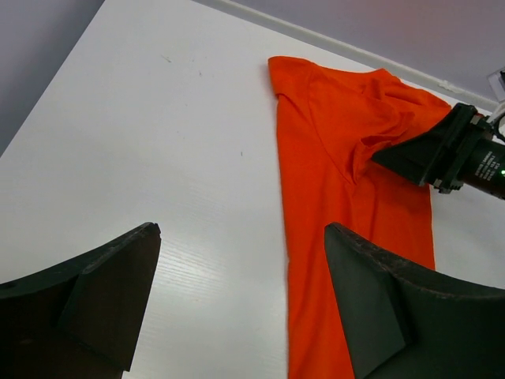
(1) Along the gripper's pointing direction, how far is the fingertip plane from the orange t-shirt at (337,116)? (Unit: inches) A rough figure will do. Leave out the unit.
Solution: 12
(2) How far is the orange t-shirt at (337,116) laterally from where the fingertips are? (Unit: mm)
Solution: right: 136
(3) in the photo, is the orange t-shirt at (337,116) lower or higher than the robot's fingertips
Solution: higher
